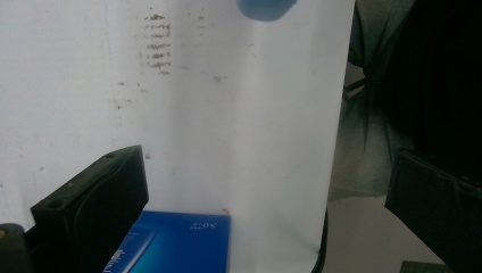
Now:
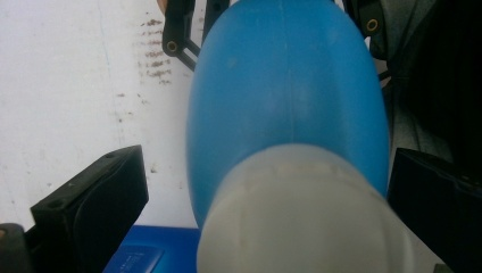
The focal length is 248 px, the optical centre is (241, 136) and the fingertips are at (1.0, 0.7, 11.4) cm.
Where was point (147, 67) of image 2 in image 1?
[148, 58]
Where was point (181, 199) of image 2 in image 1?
[174, 185]
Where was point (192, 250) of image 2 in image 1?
[185, 234]
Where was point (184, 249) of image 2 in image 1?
[177, 232]
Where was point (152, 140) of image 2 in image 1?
[149, 127]
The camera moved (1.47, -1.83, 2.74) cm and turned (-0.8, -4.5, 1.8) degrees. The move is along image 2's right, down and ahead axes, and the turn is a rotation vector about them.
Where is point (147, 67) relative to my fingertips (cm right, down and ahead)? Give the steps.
Match in image 1: (148, 58)
Lens distortion: small
With the camera's turn undone = (148, 58) rotated by (0.8, 4.5, -1.8) degrees = (167, 59)
Parallax in x = 167 - 147 = 20 px
Pixels from centre = 167 - 241 = -74 px
Depth = (focal length * move right - pixels from centre * move ahead) / parallax = (248 * 1.47 - (-74) * 2.74) / 20 = (364.56 - (-202.76)) / 20 = 567.32 / 20 = 28.4 cm
Right of the camera: about -10.9 cm
Down from the camera: about -8.0 cm
Offset = (right, down, depth) - fingertips = (-10.9, -8.0, 28.4) - (1.0, 0.7, 11.4) = (-11.9, -8.7, 17.0) cm
Would closing now pinch that exact spot? no
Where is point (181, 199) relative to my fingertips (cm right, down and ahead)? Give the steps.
Match in image 1: (174, 185)
Lens distortion: small
With the camera's turn undone = (174, 185) rotated by (0.8, 4.5, -1.8) degrees = (196, 182)
Parallax in y = 182 - 199 = -17 px
Pixels from centre = 182 - 136 = 46 px
Depth = (focal length * move down - pixels from centre * move ahead) / parallax = (248 * (-1.83) - 46 * 2.74) / (-17) = (-453.84 - 126.04) / (-17) = -579.88 / (-17) = 34.1 cm
Right of the camera = (x - centre x) * depth / focal length = (181 - 241) * 34.1 / 248 = -8.2 cm
Down from the camera = (y - centre y) * depth / focal length = (199 - 136) * 34.1 / 248 = 8.7 cm
Offset = (right, down, depth) - fingertips = (-8.2, 8.7, 34.1) - (1.0, 0.7, 11.4) = (-9.2, 8.0, 22.7) cm
Would closing now pinch that exact spot? no
